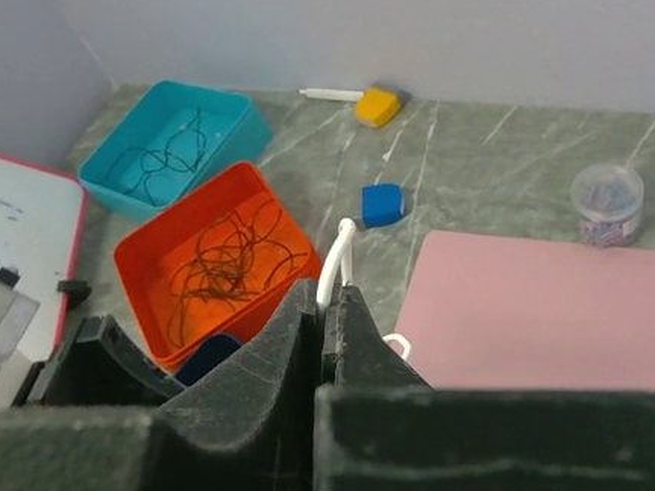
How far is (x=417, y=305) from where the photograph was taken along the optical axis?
24.40 inches

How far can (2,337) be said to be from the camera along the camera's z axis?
246mm

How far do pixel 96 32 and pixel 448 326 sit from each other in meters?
0.694

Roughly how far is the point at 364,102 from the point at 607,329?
0.387m

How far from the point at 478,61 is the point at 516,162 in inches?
4.72

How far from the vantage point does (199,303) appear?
2.351 feet

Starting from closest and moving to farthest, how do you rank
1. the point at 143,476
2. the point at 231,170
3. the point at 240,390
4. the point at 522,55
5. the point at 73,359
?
the point at 143,476 < the point at 240,390 < the point at 73,359 < the point at 522,55 < the point at 231,170

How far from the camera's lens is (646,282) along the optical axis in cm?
55.2

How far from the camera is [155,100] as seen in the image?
0.895 meters

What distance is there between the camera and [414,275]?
641mm

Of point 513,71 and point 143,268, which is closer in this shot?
point 513,71

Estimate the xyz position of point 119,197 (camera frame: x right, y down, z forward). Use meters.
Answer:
(-0.246, -0.057, 0.787)

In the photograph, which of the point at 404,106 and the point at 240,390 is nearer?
the point at 240,390

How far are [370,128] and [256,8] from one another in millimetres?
196

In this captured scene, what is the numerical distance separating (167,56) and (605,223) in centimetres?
65.6

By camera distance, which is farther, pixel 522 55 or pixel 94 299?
pixel 94 299

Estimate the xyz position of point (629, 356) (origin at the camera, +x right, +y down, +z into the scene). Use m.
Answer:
(0.245, 0.090, 0.524)

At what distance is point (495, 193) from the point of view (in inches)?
26.08

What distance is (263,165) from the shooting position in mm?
809

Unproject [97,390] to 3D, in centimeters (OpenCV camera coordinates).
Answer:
(-10.9, 6.9, 32.1)

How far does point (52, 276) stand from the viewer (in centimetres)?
75.6

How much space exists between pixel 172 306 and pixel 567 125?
467 millimetres

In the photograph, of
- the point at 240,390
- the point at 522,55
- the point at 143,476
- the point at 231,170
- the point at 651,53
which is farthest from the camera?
the point at 231,170
